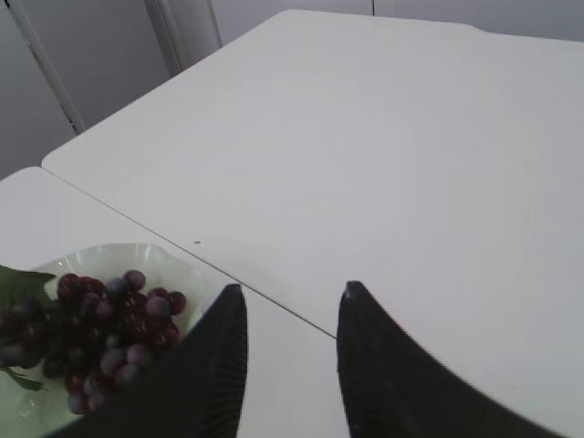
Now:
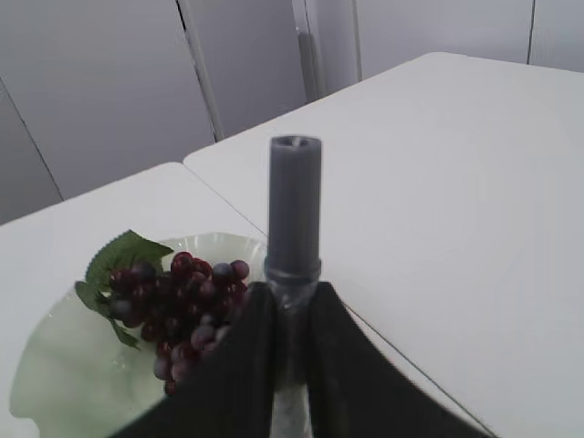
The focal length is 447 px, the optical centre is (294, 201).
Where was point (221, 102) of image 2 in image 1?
[70, 85]
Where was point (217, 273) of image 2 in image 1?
[111, 290]
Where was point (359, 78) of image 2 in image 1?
[219, 42]
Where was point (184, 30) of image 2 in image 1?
[8, 8]
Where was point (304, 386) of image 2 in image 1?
moved
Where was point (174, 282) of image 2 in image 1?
[66, 311]
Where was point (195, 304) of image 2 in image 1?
[95, 327]
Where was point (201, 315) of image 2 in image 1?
[104, 338]
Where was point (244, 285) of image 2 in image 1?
[143, 296]
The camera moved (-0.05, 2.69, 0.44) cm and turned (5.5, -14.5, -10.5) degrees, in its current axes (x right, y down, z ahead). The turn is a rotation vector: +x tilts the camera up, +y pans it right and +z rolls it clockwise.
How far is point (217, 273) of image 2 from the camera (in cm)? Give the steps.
In image 1: (111, 290)
Lens distortion: small
Without the rotation = (111, 290) rotated by (-5.5, 14.5, 10.5) degrees = (214, 304)
Shift in y = 304 - 273 = 31 px
Pixels from centre = 304 - 201 = 103 px
Depth = (focal length * move down - pixels from centre * move ahead) / shift = (447 * 2.69 - 103 * 0.44) / 31 = (1202.43 - 45.32) / 31 = 1157.11 / 31 = 37.3 cm
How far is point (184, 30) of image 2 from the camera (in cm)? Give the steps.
In image 1: (8, 8)
Lens distortion: small
Without the rotation = (8, 8) rotated by (-5.5, 14.5, 10.5) degrees = (184, 42)
Shift in y = 42 - 30 = 12 px
Pixels from centre = 42 - 201 = -159 px
Depth = (focal length * move down - pixels from centre * move ahead) / shift = (447 * 2.69 - (-159) * 0.44) / 12 = (1202.43 - (-69.96)) / 12 = 1272.39 / 12 = 106.0 cm
